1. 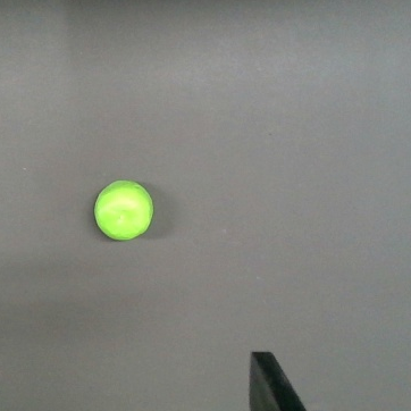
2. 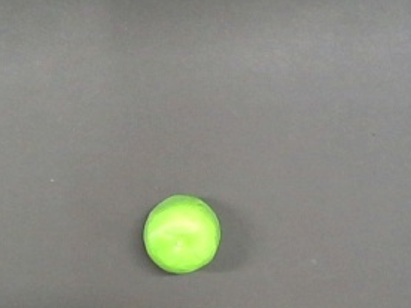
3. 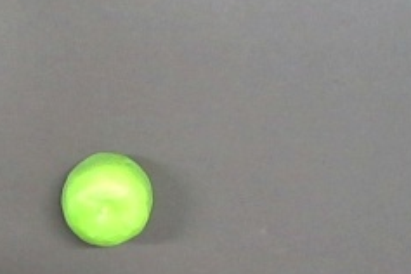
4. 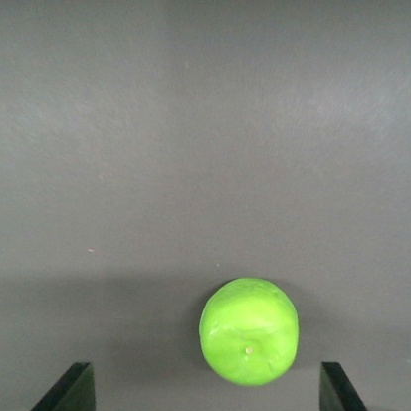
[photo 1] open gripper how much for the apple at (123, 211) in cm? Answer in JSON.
{"estimate_cm": 7.7}
